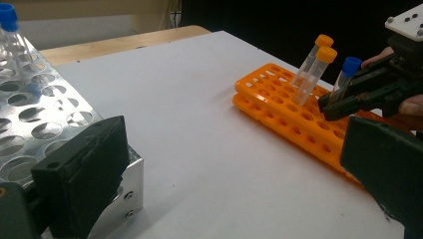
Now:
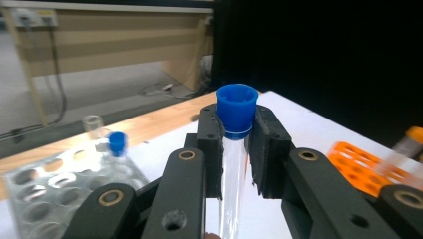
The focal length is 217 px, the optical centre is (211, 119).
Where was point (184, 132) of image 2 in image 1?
[122, 55]
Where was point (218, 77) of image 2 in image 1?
hidden
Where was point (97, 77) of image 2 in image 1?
[58, 32]
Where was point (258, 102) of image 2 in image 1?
[207, 38]
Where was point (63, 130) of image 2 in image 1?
hidden
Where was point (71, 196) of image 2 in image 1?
out of view
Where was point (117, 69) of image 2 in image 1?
[81, 25]
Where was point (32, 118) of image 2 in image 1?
out of view
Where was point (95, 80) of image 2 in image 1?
[56, 35]
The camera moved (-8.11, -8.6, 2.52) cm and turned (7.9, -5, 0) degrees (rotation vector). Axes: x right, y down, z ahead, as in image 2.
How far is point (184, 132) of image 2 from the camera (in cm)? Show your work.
In image 1: (122, 55)
Lens distortion: small
With the camera's turn undone = (122, 55) rotated by (-7.9, 5, 0) degrees = (146, 88)
Disparity in y = 88 - 132 = -44 px
Pixels from centre = 88 - 119 = -31 px
Depth = (focal length * move down - pixels from centre * move ahead) / disparity = (217 * (-8.6) - (-31) * 2.52) / (-44) = (-1866.2 - (-78.12)) / (-44) = -1788.08 / (-44) = 40.6 cm
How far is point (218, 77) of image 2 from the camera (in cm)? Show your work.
In image 1: hidden, so can't triangulate
Depth ~ 155.0 cm
